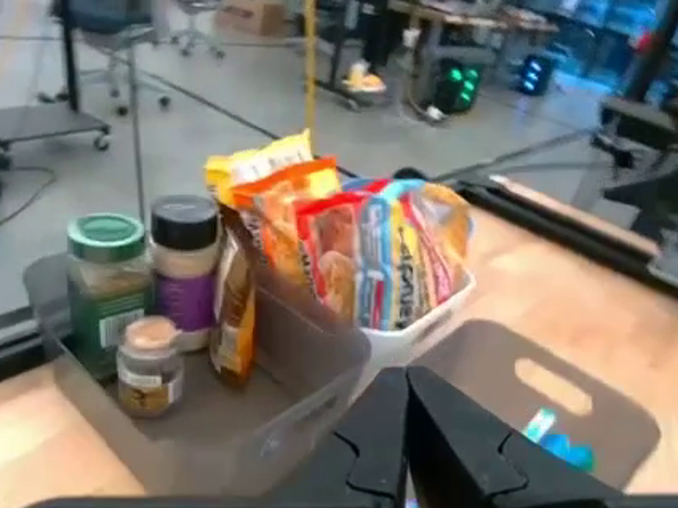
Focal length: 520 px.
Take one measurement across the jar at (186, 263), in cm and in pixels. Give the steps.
Physical span: about 11.7 cm
Opposite edges: (182, 197), (192, 350)
Span in pixels = sqrt((192 - 182)^2 + (350 - 197)^2) = 153 px
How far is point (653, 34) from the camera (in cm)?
101.0
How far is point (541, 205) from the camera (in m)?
0.795
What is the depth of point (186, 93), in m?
3.806
